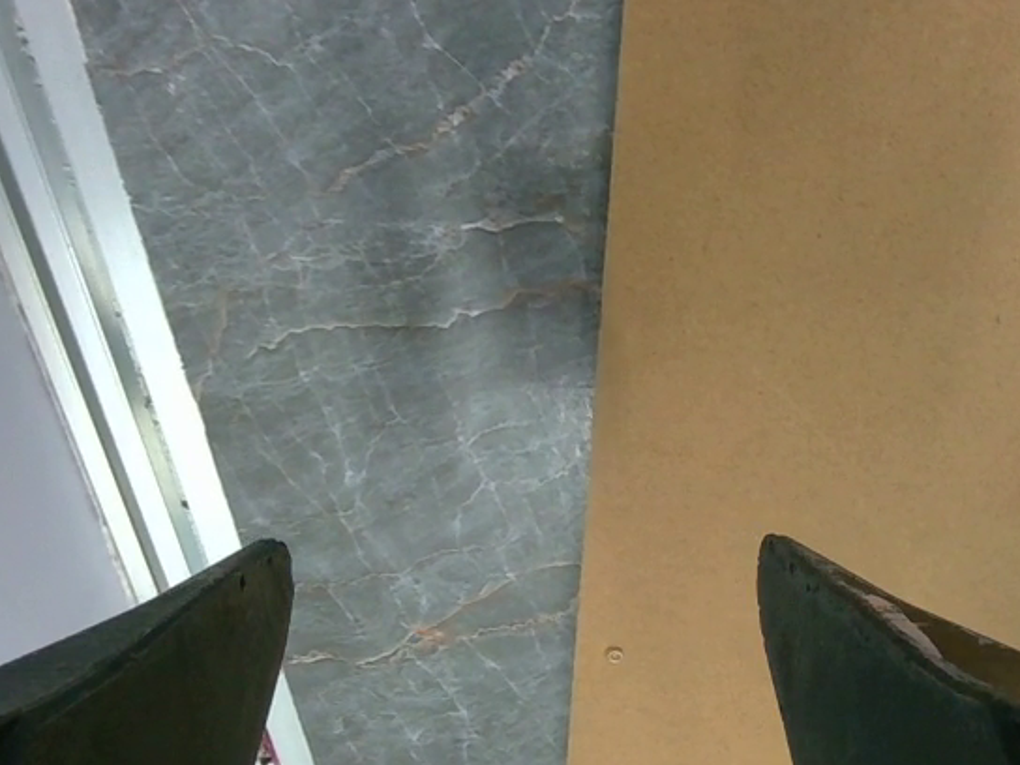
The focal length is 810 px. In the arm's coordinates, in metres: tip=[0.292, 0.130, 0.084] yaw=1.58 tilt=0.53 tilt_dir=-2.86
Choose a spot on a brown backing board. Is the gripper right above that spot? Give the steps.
Brown backing board: at (957, 332)
Where the gripper would land: (564, 421)
Gap right in the picture ≈ 0.095 m
Gap up in the picture ≈ 0.027 m
Picture right, in the arm's axes = (cos(yaw), sin(yaw)) = (cos(1.58), sin(1.58)) = (-0.009, 1.000)
Picture up, in the arm's axes = (-sin(yaw), cos(yaw)) = (-1.000, -0.009)
Move = gap right * picture right + gap up * picture up = 0.095 * (-0.009, 1.000) + 0.027 * (-1.000, -0.009) = (-0.028, 0.095) m
New position = tip + move = (0.292, 0.130) + (-0.028, 0.095) = (0.264, 0.225) m
Distance to move = sqrt((-0.028)^2 + 0.095^2) = 0.099 m
Lined up (within 0.02 m)? 0.099 >= 0.02, so no
